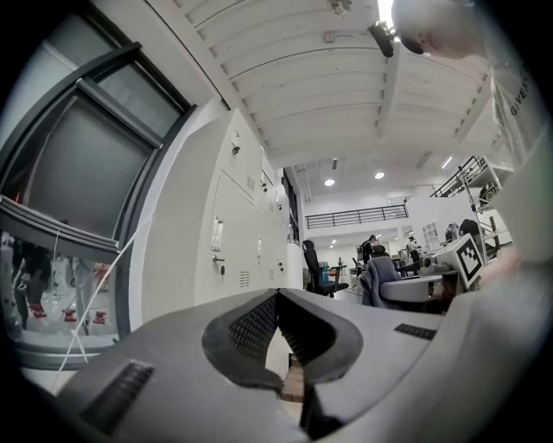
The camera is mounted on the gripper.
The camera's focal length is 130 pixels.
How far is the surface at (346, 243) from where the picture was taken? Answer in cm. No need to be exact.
620 cm

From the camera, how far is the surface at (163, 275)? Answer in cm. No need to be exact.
35 cm

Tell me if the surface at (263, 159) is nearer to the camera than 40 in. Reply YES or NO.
YES

